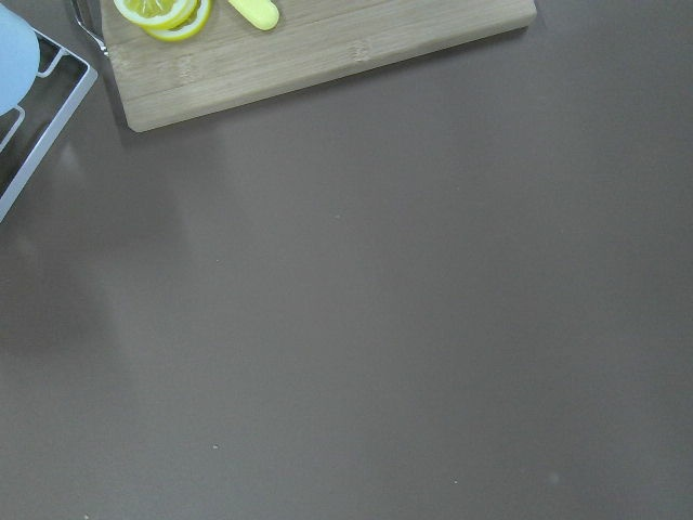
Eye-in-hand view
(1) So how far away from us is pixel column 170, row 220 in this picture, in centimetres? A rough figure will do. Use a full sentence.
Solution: Measured from the camera, pixel column 170, row 220 is 39 centimetres away.
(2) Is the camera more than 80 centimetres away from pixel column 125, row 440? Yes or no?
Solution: no
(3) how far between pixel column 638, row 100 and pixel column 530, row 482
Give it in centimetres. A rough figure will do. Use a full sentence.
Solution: Measured point to point, pixel column 638, row 100 and pixel column 530, row 482 are 32 centimetres apart.
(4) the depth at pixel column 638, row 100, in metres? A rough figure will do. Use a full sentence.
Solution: In camera coordinates, pixel column 638, row 100 has a depth of 0.41 metres.
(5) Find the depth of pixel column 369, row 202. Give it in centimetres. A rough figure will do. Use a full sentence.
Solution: Pixel column 369, row 202 appears at a camera distance of 40 centimetres.
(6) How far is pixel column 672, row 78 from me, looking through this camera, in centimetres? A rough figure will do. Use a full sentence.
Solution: The distance between the lens and pixel column 672, row 78 is 41 centimetres.
